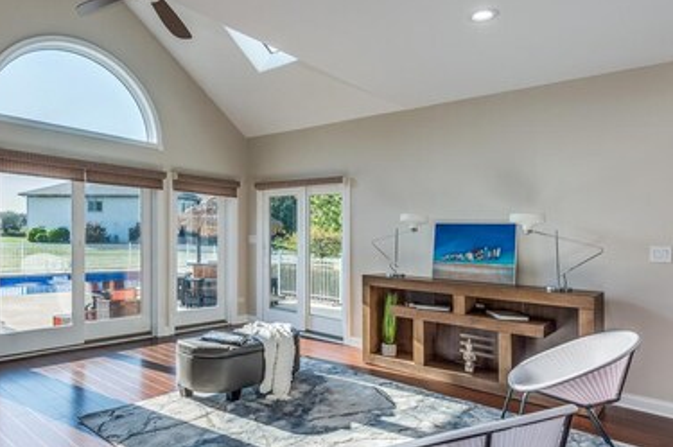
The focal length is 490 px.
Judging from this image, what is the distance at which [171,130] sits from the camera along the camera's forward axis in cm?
613

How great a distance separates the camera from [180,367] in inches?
148

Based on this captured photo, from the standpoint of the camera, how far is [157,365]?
471 cm

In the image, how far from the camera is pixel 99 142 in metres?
5.42

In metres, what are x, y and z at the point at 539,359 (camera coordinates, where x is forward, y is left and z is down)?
(3.29, -1.29, 0.88)

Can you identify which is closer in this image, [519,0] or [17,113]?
[519,0]

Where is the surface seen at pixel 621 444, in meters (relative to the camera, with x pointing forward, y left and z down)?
(3.29, -1.80, 1.41)

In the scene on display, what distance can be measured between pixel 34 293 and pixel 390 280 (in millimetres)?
3696

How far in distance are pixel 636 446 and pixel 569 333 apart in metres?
1.17

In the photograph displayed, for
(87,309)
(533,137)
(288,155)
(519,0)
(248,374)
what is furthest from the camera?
(288,155)

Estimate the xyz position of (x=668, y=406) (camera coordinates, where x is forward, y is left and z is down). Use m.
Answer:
(3.88, -2.46, 1.37)

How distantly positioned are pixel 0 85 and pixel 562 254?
557 cm

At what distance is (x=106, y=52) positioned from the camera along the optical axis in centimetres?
550

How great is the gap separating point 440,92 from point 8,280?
184 inches

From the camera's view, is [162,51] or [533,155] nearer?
[533,155]

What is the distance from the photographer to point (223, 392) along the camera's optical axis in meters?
3.72

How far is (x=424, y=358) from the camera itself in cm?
474

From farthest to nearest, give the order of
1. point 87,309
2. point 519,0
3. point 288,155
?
point 288,155
point 87,309
point 519,0

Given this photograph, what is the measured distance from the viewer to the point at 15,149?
186 inches

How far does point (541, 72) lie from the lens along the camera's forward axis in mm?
4193

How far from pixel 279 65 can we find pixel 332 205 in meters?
1.76

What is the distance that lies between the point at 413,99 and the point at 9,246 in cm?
434
